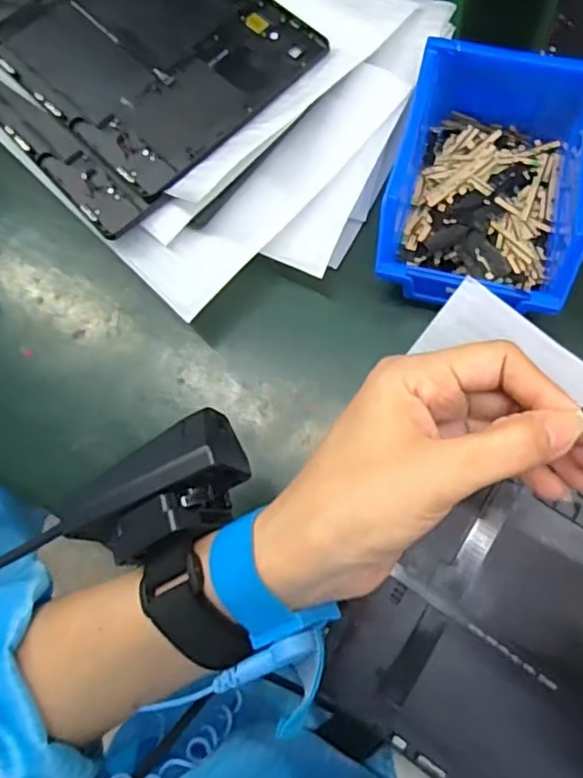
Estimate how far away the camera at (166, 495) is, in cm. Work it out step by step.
Opposite edges: (66, 537), (232, 427)
True size: about 7.9 cm
Size in the image = sqrt((232 - 66)^2 + (537 - 427)^2) = 199 px
Focal length: about 590 px
Distance = focal length * true size / size in the image = 590 * 7.9 / 199 = 23.4 cm
